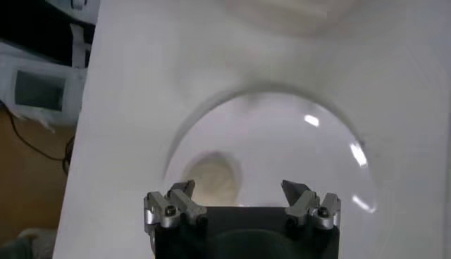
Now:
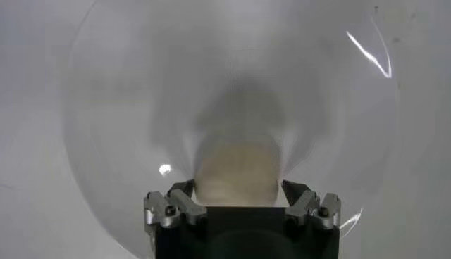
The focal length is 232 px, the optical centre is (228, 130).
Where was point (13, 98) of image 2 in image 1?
[128, 169]
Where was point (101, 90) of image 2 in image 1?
[186, 172]
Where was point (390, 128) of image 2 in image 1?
[375, 215]
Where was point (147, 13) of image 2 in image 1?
[222, 126]
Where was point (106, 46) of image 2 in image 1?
[194, 145]
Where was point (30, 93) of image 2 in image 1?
[139, 167]
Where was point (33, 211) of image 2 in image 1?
[126, 246]
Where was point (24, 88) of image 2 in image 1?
[136, 163]
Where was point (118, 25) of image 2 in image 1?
[203, 133]
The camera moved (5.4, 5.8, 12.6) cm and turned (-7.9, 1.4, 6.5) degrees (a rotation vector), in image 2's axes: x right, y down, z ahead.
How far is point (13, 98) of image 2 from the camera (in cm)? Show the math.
Same point in image 1: (128, 169)
Lens distortion: small
Corrected for the turn = (128, 169) rotated by (7.9, -1.4, -6.5) degrees = (126, 148)
Disparity in x = 126 - 13 = 113 px
Pixels from centre = 126 - 228 = -102 px
Depth = (focal length * move right - pixels from centre * move ahead) / disparity = (232 * 5.4 - (-102) * 12.6) / 113 = (1252.8 - (-1285.2)) / 113 = 2538 / 113 = 22.5 cm
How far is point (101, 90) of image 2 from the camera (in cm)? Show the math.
Same point in image 1: (186, 172)
Lens distortion: small
Corrected for the turn = (186, 172) rotated by (7.9, -1.4, -6.5) degrees = (184, 144)
Disparity in x = 184 - 101 = 83 px
Pixels from centre = 184 - 228 = -44 px
Depth = (focal length * move right - pixels from centre * move ahead) / disparity = (232 * 5.4 - (-44) * 12.6) / 83 = (1252.8 - (-554.4)) / 83 = 1807.2 / 83 = 21.8 cm
